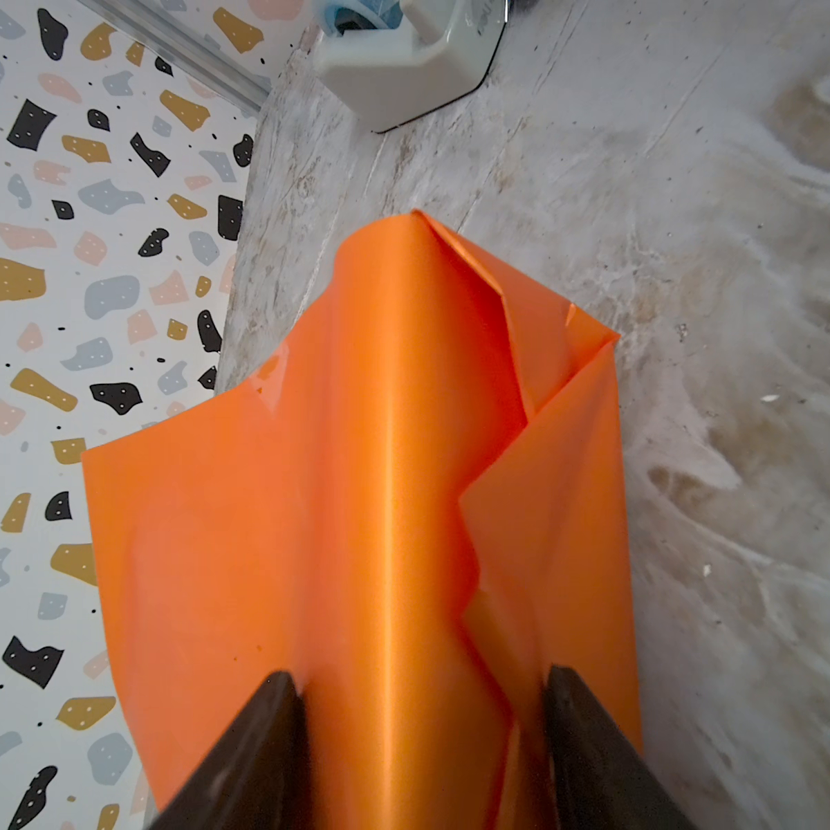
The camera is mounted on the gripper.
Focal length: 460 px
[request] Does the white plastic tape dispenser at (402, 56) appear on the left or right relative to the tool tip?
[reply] Left.
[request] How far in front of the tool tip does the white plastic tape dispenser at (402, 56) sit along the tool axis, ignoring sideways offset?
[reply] 21.7 cm.
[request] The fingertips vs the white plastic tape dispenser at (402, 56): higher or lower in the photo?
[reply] Lower.
